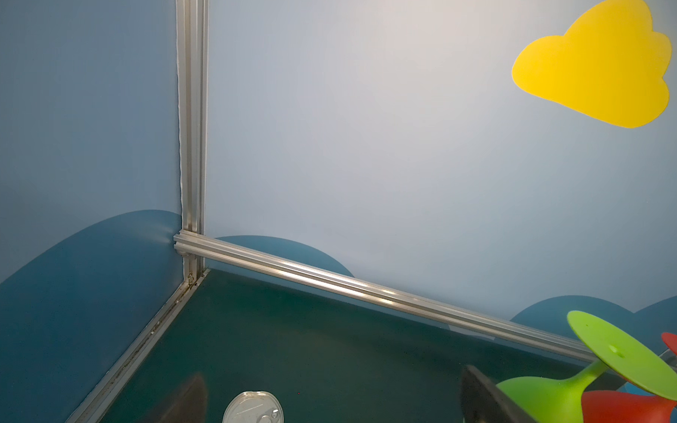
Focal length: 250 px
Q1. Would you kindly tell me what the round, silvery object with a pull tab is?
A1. The top of a can

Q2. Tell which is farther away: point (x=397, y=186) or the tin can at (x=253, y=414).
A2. Point (x=397, y=186).

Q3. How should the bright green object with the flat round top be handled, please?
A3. Grip it gently around its narrow neck, taking care not to knock the red object beside it.

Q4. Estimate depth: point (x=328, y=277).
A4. Approximately 522 millimeters.

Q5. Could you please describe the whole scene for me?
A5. The view shows the corner of an enclosure with a dark green floor, metal rails along the edges, and pale blue walls decorated with darker blue hill shapes and a yellow cloud shape. A can top is partly visible at the bottom of the view, and smooth, curvy green and red objects stand at the lower right. Dark gripper fingers can be seen at the bottom edge.

